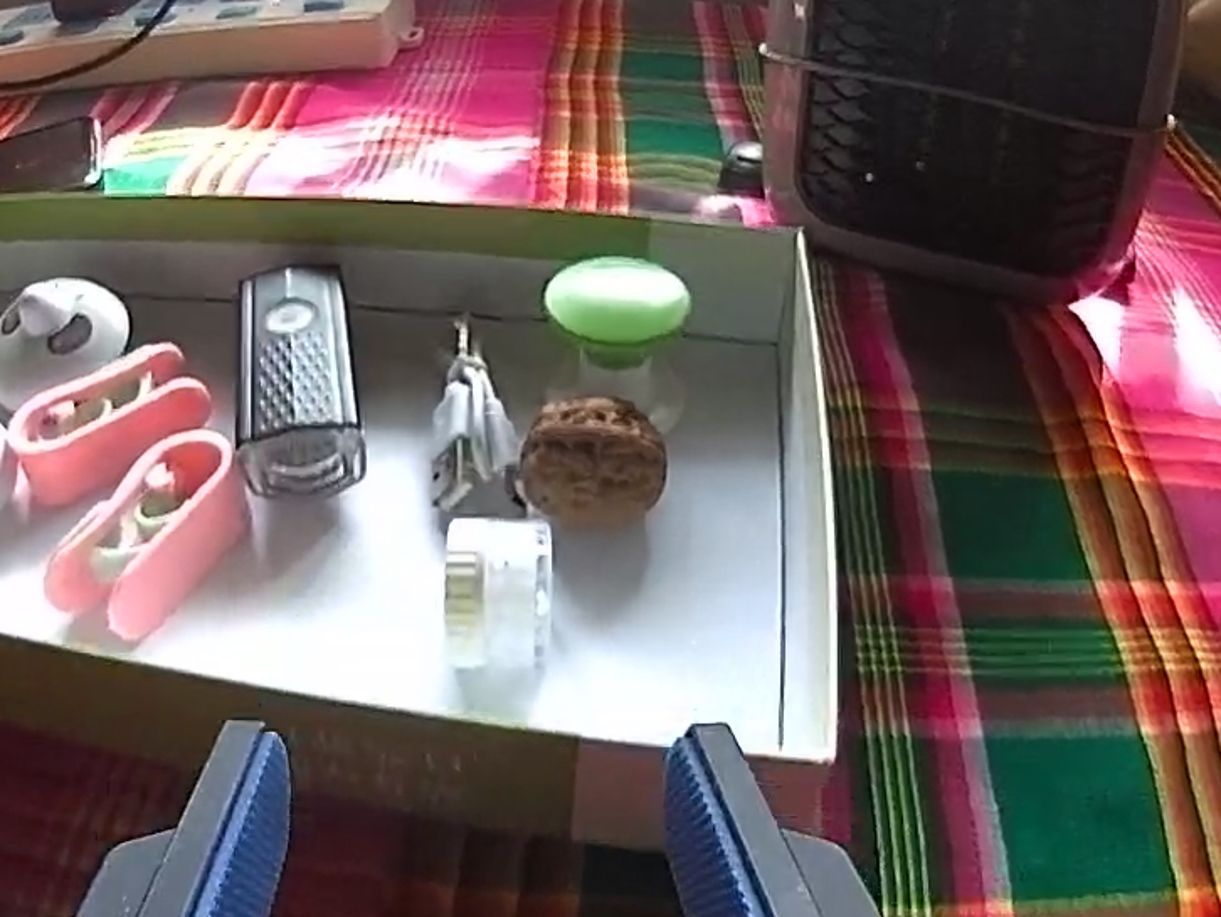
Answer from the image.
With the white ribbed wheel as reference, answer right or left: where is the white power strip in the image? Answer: left
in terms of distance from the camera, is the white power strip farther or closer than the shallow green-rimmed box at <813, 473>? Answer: farther
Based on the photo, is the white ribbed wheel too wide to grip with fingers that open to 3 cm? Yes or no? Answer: no
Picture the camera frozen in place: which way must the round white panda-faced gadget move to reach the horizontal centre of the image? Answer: right
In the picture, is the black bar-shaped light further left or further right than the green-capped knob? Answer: left
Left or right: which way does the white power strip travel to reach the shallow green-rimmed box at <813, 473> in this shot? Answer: right
